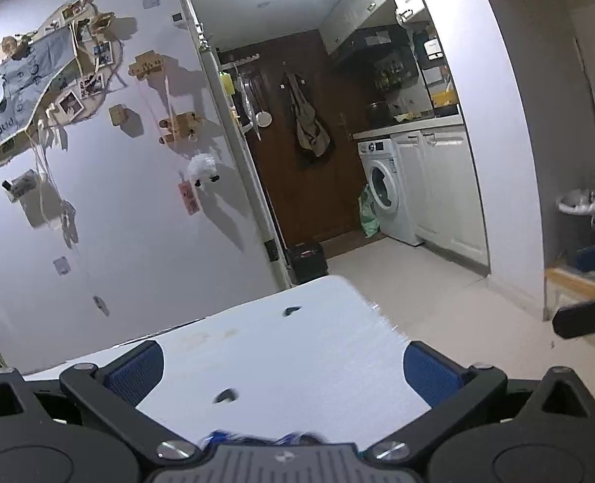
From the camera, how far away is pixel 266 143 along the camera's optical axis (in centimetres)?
307.0

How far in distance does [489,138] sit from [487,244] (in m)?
0.56

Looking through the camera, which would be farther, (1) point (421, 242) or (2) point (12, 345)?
(1) point (421, 242)

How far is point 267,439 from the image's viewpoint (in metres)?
0.29

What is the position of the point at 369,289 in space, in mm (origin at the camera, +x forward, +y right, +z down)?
(2233, 450, 299)

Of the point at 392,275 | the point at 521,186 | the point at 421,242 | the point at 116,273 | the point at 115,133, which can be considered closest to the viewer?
the point at 115,133

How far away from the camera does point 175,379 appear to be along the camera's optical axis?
43.8 centimetres

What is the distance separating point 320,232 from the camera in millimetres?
3321

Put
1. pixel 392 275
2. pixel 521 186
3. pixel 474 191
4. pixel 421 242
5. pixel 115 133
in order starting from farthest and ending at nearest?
1. pixel 421 242
2. pixel 392 275
3. pixel 474 191
4. pixel 521 186
5. pixel 115 133

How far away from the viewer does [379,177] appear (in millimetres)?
2765

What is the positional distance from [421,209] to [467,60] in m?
1.20

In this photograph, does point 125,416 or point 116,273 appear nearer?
point 125,416

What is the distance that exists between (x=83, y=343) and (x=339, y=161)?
2.65m

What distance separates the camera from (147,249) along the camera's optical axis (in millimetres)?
1068

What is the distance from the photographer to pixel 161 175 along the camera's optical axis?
102.9 centimetres

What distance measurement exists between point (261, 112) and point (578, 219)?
2585 millimetres

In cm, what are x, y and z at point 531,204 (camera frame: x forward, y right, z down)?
(124.9, 94.6, -16.0)

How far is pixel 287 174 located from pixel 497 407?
3.15 metres

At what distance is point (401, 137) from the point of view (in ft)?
7.31

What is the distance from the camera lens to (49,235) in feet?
3.26

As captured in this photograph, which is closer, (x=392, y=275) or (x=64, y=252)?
(x=64, y=252)

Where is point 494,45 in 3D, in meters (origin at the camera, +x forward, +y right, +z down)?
(1.095, 0.755, -0.756)

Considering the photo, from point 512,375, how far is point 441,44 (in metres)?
1.45
